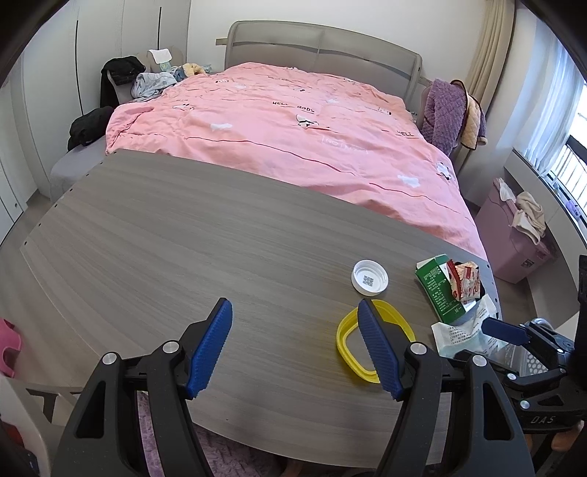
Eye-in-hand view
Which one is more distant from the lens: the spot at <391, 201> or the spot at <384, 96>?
The spot at <384, 96>.
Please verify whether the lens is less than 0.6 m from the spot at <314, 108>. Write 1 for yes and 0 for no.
0
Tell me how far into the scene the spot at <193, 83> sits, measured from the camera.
1.132 m.
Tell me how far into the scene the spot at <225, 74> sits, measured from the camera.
1.403 m.
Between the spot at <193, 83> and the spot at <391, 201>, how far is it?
1.548 m.
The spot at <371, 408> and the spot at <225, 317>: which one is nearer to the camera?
The spot at <225, 317>.
